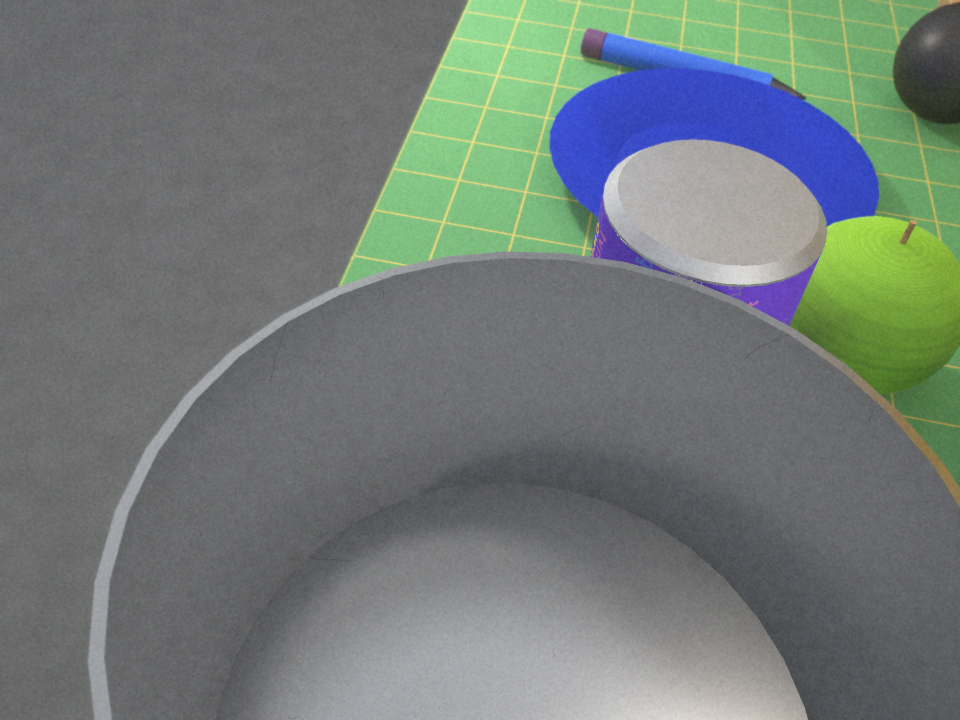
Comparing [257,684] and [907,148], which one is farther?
[907,148]

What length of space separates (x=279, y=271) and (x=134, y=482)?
1557 mm

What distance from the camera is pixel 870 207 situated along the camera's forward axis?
45.8 cm

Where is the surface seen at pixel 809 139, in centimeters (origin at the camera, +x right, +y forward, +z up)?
(18.1, 50.4, 12.1)

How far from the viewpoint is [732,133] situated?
51.7 centimetres

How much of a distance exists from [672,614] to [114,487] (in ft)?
4.070

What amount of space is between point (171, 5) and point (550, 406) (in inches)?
94.29

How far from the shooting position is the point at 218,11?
7.739ft

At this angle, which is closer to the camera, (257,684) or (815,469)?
(815,469)

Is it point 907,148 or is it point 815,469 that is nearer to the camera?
point 815,469

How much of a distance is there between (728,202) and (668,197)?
2.0cm

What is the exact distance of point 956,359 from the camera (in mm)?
413

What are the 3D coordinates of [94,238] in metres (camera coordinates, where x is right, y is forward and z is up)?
(-0.737, 1.755, 0.232)

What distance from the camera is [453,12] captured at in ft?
7.974

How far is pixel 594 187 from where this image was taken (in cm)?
46.2

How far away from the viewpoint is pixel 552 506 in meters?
0.343

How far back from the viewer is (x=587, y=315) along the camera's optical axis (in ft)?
0.928
